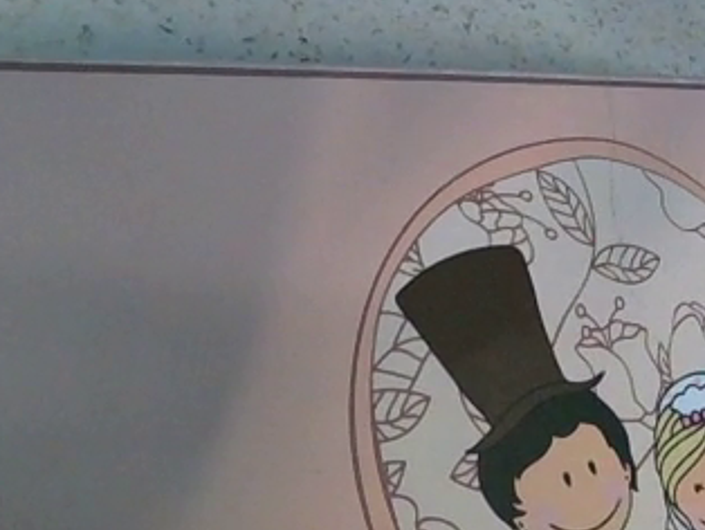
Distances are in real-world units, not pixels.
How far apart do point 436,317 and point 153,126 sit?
0.054 m

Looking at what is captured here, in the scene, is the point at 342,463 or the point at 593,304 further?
the point at 593,304

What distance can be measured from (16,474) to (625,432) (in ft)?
0.328

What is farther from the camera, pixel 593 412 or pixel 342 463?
pixel 593 412

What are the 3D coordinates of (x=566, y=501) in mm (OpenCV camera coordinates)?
(36, 40, 143)

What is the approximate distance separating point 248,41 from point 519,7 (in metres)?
0.104

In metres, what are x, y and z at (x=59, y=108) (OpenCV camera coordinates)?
(-0.042, -0.022, 0.133)

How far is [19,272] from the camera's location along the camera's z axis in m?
0.122

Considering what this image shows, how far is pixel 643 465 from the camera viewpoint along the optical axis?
0.152 m

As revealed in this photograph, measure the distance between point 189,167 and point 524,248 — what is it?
6.1cm

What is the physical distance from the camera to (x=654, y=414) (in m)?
0.157

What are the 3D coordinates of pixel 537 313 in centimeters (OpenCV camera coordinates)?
(3.3, 0.9, 15.4)

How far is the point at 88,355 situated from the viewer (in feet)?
0.398

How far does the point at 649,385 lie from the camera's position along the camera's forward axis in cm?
15.9

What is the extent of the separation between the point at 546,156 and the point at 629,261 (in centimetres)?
2.6

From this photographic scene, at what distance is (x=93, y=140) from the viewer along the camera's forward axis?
0.436 feet

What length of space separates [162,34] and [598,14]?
165 millimetres

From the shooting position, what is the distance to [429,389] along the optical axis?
0.458 feet

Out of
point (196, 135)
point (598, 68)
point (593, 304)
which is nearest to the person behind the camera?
point (196, 135)

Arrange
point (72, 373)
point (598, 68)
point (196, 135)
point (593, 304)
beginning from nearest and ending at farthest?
point (72, 373) < point (196, 135) < point (593, 304) < point (598, 68)

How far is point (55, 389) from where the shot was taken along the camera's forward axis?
118 mm

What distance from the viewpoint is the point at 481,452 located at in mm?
139

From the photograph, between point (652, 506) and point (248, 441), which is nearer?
point (248, 441)
